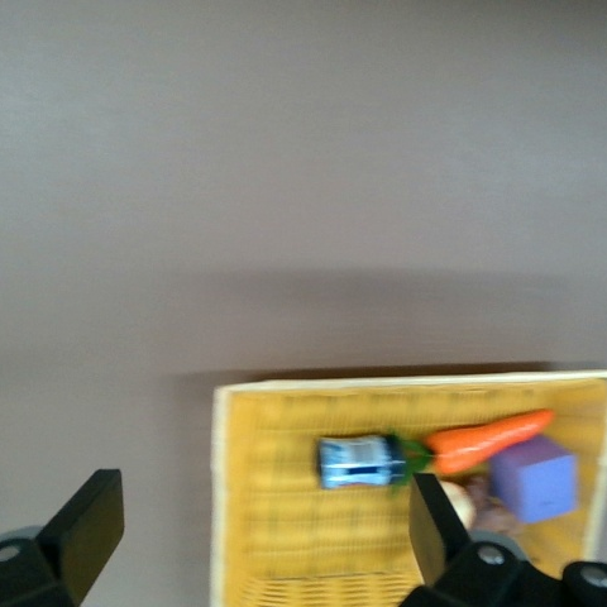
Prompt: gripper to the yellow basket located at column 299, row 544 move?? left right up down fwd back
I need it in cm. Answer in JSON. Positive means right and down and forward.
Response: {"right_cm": 0.9, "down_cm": 23.1, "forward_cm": 32.5}

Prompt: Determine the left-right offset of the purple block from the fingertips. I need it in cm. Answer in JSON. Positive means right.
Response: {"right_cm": 23.8}

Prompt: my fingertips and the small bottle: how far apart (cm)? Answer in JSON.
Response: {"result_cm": 31.1}

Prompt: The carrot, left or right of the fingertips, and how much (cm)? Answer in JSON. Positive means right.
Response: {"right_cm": 17.1}

